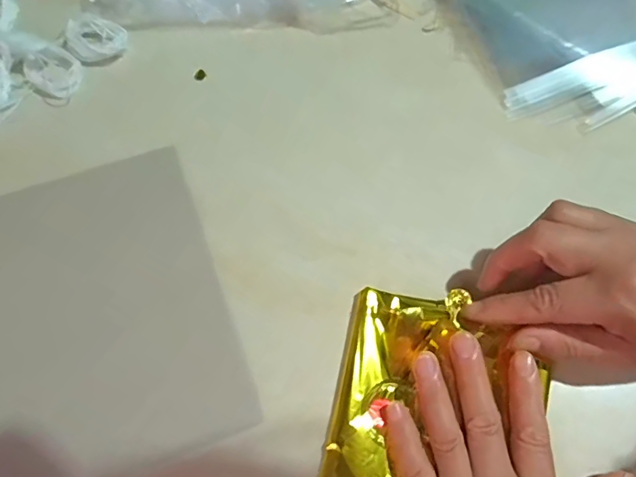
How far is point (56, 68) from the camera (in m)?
0.312
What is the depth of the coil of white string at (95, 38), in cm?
32.9
